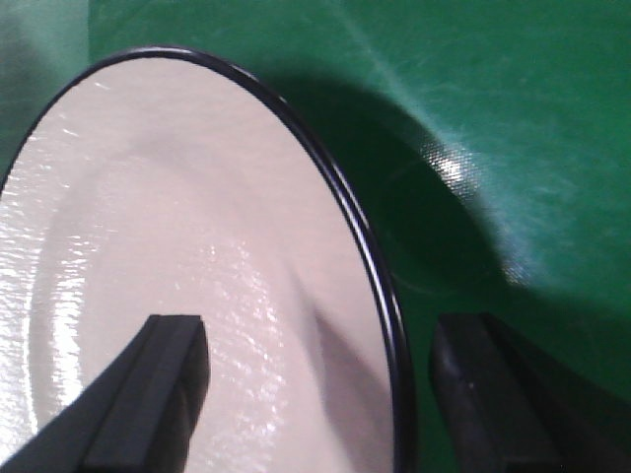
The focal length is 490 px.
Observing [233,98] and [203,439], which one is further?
[203,439]

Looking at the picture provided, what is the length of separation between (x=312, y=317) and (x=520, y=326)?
56mm

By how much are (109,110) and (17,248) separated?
0.095 metres

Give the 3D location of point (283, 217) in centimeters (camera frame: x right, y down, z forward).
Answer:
(-0.9, -0.1, 13.7)

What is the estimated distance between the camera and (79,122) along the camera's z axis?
0.636ft

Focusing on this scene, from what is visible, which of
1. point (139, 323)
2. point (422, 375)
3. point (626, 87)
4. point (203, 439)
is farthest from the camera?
point (139, 323)

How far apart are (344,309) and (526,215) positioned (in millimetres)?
56

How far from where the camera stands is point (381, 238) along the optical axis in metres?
0.153

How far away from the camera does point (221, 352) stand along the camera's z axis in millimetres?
171

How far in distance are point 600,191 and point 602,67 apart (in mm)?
30

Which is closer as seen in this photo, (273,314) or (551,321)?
(551,321)

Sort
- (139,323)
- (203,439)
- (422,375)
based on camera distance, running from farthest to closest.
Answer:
(139,323) → (203,439) → (422,375)

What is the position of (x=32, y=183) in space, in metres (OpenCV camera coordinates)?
(-0.125, -0.017, 0.218)

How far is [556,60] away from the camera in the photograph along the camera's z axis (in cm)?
12.6

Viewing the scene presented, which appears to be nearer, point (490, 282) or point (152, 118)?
point (490, 282)

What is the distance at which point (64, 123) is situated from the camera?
0.198m

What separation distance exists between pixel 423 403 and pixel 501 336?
0.058 metres

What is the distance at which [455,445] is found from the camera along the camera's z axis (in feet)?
0.295

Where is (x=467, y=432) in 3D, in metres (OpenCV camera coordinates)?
(0.026, 0.036, 0.083)

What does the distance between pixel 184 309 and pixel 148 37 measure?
0.136m

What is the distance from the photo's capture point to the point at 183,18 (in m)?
0.222

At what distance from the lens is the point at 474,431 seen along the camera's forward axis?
80 millimetres

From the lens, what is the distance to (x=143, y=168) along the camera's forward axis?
0.189 meters
